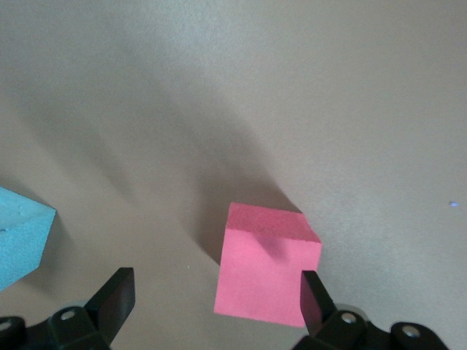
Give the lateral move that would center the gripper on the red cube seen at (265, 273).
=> 29mm right
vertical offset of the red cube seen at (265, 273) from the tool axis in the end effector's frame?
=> 2mm up
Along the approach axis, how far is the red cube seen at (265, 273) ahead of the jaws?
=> 10mm
